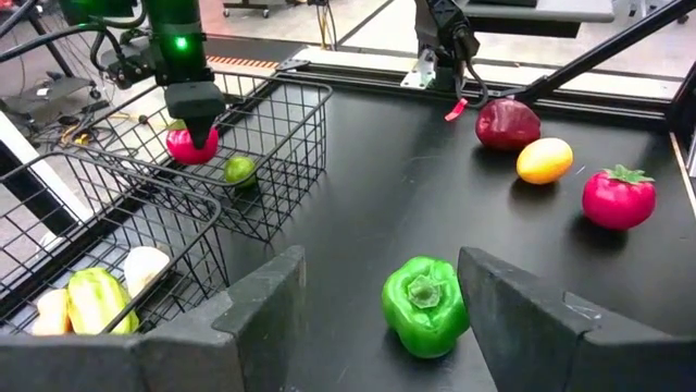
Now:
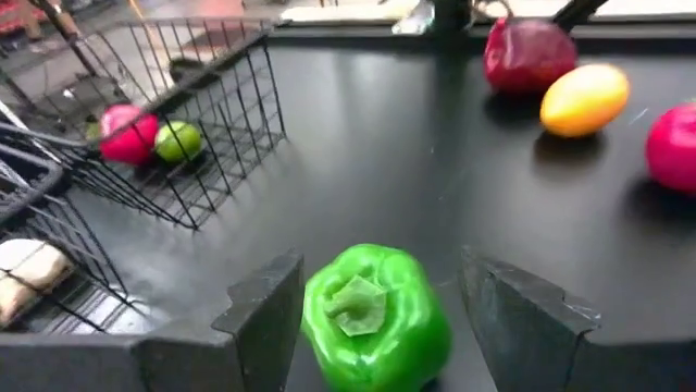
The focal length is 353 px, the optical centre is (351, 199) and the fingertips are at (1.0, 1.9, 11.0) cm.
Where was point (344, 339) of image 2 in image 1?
[417, 310]
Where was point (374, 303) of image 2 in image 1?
[433, 290]
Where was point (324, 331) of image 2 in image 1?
[404, 306]
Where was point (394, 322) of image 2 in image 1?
[445, 301]
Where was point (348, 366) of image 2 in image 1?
[421, 324]
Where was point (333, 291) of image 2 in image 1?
[407, 283]
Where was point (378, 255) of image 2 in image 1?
[432, 263]
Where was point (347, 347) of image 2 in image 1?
[419, 314]
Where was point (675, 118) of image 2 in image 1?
[599, 180]
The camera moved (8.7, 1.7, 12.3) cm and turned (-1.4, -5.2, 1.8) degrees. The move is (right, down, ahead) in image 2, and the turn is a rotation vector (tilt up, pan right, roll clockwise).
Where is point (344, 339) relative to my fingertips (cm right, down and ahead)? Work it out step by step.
Match in image 1: (417, 310)
Lens distortion: small
With the camera's turn undone = (417, 310) rotated by (1.4, 5.2, -1.8) degrees = (454, 300)
Shift in x = 454 - 344 = 110 px
Pixels from centre = 454 - 351 = 103 px
Depth = (focal length × move right - pixels from centre × move ahead) / shift = (353 × 8.7 - 103 × 12.3) / 110 = (3071.1 - 1266.9) / 110 = 1804.2 / 110 = 16.4 cm
Right of the camera = (x - centre x) × depth / focal length = (344 - 351) × 16.4 / 353 = -0.3 cm
Down from the camera = (y - centre y) × depth / focal length = (339 - 199) × 16.4 / 353 = 6.5 cm
Offset = (right, down, depth) - fingertips = (-0.3, 6.5, 16.4) - (1.0, 1.9, 11.0) = (-1.3, 4.6, 5.4) cm
Between the fingers? no
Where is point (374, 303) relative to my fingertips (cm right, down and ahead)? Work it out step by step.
Match in image 1: (433, 290)
Lens distortion: small
With the camera's turn undone = (433, 290) rotated by (1.4, 5.2, -1.8) degrees = (470, 280)
Shift in x = 470 - 374 = 96 px
Pixels from centre = 470 - 351 = 119 px
Depth = (focal length × move right - pixels from centre × move ahead) / shift = (353 × 8.7 - 119 × 12.3) / 96 = (3071.1 - 1463.7) / 96 = 1607.4 / 96 = 16.7 cm
Right of the camera = (x - centre x) × depth / focal length = (374 - 351) × 16.7 / 353 = 1.1 cm
Down from the camera = (y - centre y) × depth / focal length = (303 - 199) × 16.7 / 353 = 4.9 cm
Offset = (right, down, depth) - fingertips = (1.1, 4.9, 16.7) - (1.0, 1.9, 11.0) = (0.1, 3.0, 5.7) cm
Between the fingers? no
